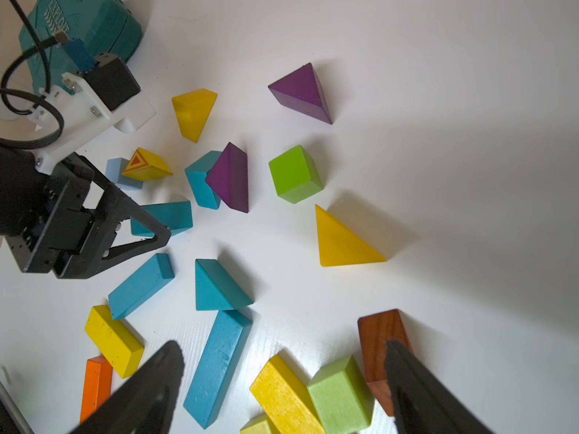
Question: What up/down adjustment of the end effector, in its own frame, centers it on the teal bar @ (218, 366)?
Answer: Down: 0.113 metres.

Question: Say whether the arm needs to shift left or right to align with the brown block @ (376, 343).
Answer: Right.

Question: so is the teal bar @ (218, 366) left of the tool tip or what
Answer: Yes.

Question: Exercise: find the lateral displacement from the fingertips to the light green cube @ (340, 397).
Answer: Right: 0.037 metres.

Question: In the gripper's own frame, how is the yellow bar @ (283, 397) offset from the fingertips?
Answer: Right: 0.002 metres, down: 0.107 metres, forward: 0.046 metres.

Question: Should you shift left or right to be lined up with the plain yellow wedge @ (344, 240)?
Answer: Right.

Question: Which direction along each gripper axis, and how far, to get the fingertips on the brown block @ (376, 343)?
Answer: Right: 0.063 metres, down: 0.054 metres, forward: 0.048 metres.

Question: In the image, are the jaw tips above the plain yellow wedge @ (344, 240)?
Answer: No.

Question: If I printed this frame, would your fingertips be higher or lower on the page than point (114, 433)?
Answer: Higher.

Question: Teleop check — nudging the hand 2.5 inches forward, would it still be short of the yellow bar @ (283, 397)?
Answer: No.

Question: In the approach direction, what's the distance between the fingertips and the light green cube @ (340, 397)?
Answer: Approx. 0.028 metres.

